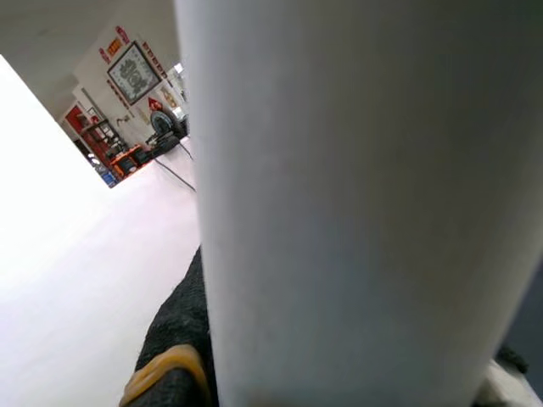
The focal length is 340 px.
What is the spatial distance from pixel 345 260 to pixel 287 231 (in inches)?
0.41

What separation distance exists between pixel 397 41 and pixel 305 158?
0.070 ft

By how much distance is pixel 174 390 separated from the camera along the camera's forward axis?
0.054 metres

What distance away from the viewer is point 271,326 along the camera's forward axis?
6.0 cm

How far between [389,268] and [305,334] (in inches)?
0.73

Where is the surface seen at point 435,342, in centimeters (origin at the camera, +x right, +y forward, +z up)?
(2.8, 5.7, -2.4)

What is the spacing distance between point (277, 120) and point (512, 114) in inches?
1.34

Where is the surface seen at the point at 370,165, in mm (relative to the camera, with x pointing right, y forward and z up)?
(15, 52, 5)

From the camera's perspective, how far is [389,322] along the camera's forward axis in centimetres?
5.7

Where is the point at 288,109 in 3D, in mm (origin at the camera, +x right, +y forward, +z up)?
(3, 52, 14)

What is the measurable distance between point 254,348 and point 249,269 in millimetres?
15

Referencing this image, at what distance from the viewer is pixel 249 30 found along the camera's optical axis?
51mm

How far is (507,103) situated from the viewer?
0.049 m

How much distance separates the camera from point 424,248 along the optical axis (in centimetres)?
5.3

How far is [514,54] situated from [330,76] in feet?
0.084

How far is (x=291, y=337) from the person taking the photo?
0.195 feet

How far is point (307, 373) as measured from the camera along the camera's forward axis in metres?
0.061

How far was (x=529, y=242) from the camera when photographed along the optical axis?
5.5 centimetres
